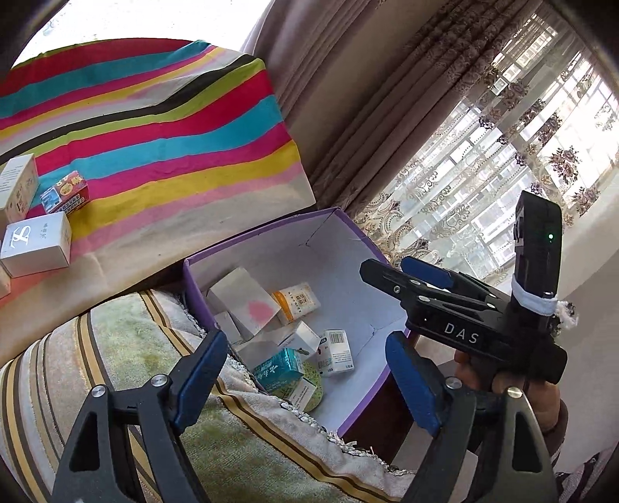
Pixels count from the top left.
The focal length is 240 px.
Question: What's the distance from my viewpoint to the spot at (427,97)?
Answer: 61.4 cm.

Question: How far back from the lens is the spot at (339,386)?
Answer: 33.3 cm.

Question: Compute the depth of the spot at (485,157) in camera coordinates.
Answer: 68.5 cm.

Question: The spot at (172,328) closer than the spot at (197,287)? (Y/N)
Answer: Y.

